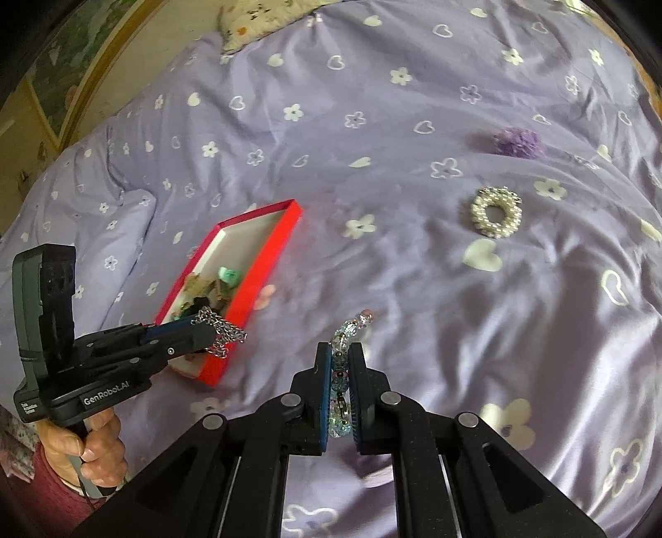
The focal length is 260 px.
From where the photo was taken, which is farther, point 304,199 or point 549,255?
point 304,199

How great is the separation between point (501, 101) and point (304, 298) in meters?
0.500

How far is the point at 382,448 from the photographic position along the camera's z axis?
6.5 cm

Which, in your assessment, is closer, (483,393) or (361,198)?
(483,393)

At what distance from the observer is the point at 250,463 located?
0.158 feet

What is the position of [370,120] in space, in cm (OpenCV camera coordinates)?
(6.6, -32.4, 42.7)

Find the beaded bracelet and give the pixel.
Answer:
[341, 373]

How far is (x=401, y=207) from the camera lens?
28.4 centimetres

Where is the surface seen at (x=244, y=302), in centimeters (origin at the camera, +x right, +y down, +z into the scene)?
(-10.6, 2.2, 28.0)

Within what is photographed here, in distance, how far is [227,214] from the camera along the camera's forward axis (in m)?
0.505

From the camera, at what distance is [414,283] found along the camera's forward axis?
220 mm

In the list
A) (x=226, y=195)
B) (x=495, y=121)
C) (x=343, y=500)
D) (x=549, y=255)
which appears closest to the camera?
(x=343, y=500)

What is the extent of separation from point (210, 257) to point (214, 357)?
272 millimetres

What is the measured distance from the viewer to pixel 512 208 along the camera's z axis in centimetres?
20.4

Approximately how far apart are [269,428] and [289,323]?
0.190 meters

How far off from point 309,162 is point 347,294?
12.55 inches

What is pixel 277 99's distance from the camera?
447mm

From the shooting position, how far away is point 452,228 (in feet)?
0.769
